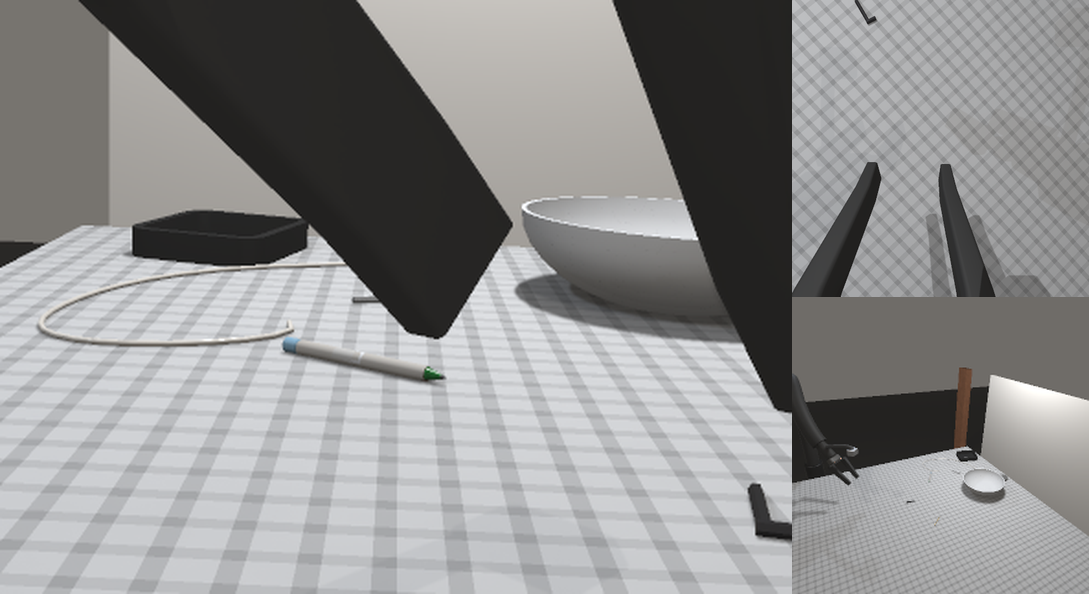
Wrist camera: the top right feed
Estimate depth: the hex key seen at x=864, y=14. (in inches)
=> 8.7 in
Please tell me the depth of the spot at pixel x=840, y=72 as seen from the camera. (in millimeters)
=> 218 mm
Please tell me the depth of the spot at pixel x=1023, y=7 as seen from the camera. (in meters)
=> 0.265 m
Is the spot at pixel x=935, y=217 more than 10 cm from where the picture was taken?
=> yes
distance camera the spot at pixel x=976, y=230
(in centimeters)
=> 24.6 cm
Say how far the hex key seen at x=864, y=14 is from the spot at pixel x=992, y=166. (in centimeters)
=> 29.1 cm
